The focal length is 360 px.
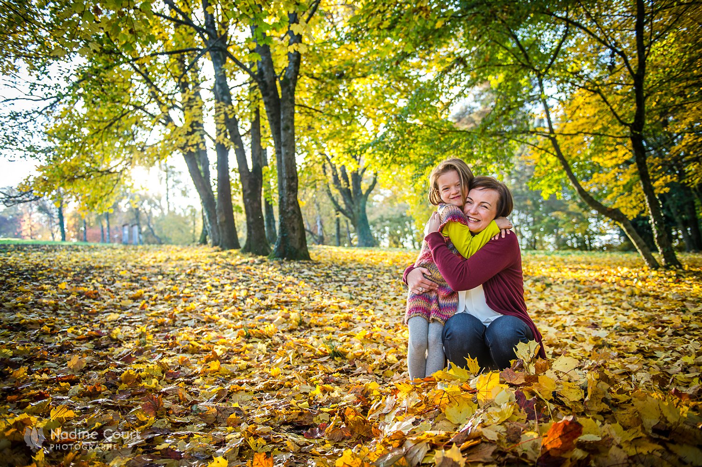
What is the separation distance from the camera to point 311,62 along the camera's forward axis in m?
9.49

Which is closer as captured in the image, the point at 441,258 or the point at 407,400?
the point at 407,400

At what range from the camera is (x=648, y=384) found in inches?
82.6

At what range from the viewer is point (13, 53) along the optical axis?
16.0 ft

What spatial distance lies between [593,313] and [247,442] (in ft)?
15.3

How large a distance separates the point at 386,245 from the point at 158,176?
22.9 metres

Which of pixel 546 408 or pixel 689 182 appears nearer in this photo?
pixel 546 408

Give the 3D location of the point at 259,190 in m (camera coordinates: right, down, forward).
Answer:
(-2.53, -1.17, 9.98)

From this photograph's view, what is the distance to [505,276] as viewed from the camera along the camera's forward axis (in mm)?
2211

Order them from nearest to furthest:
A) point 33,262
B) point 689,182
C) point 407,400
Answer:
point 407,400 → point 33,262 → point 689,182

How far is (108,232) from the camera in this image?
31.5 m

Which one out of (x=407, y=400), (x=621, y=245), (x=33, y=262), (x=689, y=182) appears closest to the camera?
(x=407, y=400)

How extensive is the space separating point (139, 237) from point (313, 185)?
2238 centimetres

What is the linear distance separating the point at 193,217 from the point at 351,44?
33.5 metres

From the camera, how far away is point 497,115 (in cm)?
816

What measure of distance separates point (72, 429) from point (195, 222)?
41.8 m

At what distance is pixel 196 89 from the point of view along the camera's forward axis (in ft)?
30.0

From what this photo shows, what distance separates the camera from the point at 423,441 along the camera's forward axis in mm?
1342

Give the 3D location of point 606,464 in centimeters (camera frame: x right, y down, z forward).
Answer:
(81, 73, 115)

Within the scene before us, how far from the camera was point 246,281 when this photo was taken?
629 centimetres

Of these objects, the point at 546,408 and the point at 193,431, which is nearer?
the point at 546,408

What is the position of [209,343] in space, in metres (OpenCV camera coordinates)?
(-1.38, 1.08, 3.54)

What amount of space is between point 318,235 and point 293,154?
2019 centimetres
